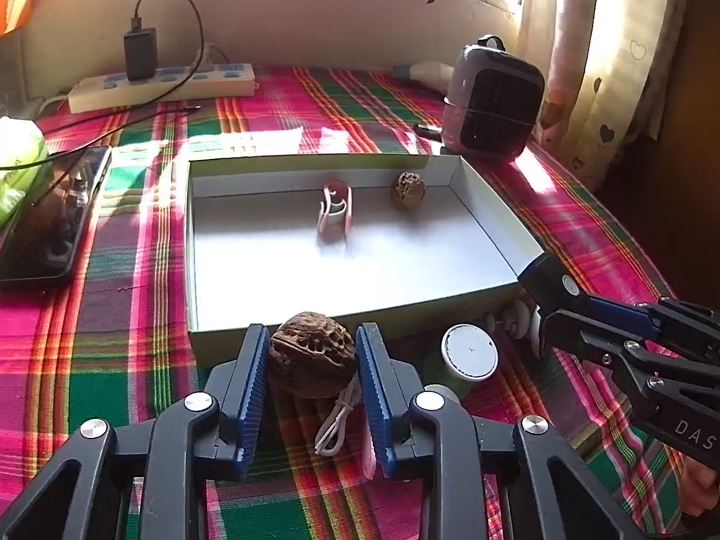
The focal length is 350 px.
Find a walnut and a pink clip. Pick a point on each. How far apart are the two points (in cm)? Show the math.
Walnut: pixel (310, 354), depth ≈ 10.5 cm
Pink clip: pixel (335, 194), depth ≈ 26.6 cm
Offset in the image plane ≈ 7.4 cm
Depth offset = 26.6 - 10.5 = 16.1 cm
Total distance = √(offset in the image plane² + depth offset²) = √(7.4² + 16.1²) = 17.7 cm
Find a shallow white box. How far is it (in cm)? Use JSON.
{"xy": [447, 261], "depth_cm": 25.2}
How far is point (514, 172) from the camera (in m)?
0.386
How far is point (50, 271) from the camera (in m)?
0.188
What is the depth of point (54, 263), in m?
0.193
